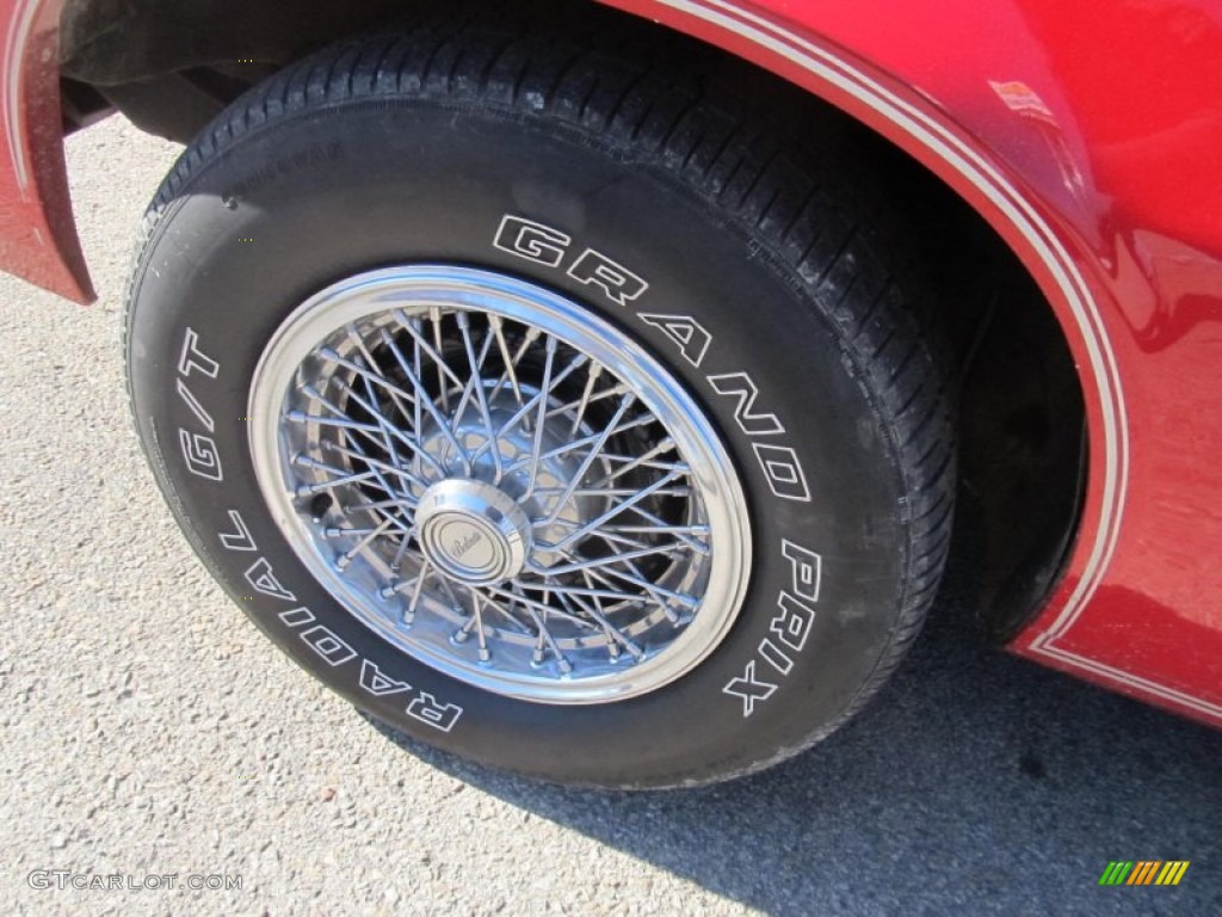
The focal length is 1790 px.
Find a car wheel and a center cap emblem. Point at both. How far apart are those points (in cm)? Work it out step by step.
Car wheel: at (543, 408), depth ~ 128.7 cm
Center cap emblem: at (473, 530), depth ~ 134.7 cm
Gap in the image plane ~ 10.6 cm
Depth gap = 134.7 - 128.7 = 6.0 cm
Distance = sqrt(gap in the image plane**2 + depth gap**2) = sqrt(10.6**2 + 6.0**2) = 12.2 cm
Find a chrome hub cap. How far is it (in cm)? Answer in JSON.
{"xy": [499, 482], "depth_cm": 133.2}
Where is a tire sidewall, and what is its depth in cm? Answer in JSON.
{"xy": [458, 217], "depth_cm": 120.1}
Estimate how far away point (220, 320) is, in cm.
130.4
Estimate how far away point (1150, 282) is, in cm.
106.5
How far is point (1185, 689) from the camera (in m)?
1.268
